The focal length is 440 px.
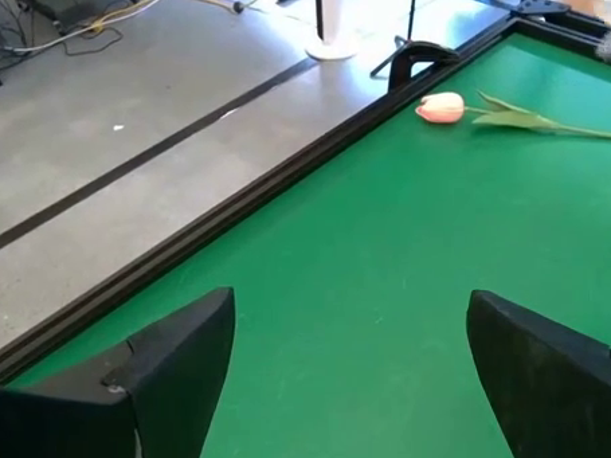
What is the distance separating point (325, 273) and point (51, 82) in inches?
98.66

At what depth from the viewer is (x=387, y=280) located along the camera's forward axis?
38.5cm

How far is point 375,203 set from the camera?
1.454 ft

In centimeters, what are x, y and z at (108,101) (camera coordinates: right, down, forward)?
(-97.6, -63.0, 215.5)

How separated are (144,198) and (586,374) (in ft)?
5.78

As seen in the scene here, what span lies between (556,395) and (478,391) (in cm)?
28.0

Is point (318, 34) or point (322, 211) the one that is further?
point (318, 34)

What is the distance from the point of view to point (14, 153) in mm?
1953

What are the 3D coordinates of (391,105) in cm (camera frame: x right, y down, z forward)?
(10.4, -14.9, 52.7)

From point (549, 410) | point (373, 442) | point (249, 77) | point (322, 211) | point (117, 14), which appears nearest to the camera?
point (549, 410)

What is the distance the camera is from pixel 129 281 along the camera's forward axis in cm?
39.2

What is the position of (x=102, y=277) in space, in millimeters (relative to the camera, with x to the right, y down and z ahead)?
(-677, 162, 1450)

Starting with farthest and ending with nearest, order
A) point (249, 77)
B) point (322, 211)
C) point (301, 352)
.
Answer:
point (249, 77), point (322, 211), point (301, 352)

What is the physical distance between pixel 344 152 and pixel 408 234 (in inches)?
5.28

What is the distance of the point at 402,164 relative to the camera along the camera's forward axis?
475mm

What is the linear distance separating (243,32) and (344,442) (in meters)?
2.57

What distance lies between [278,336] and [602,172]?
0.37 metres

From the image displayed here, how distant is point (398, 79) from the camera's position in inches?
23.42

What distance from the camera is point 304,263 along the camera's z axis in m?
0.40

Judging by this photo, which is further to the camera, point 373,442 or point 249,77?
point 249,77

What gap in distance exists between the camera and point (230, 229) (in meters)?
0.44

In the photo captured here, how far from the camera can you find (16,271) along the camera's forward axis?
1.51m

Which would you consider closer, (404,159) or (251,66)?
(404,159)
